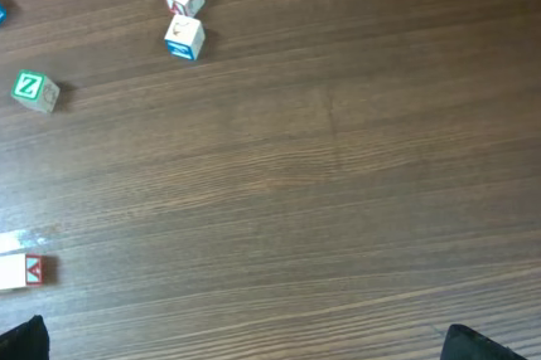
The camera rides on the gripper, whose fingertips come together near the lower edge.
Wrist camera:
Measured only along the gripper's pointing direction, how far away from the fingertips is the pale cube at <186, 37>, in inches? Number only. 14.7
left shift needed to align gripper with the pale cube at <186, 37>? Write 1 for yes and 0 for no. 1
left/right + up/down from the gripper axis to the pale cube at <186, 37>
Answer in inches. left by 2.4 / up by 1.8
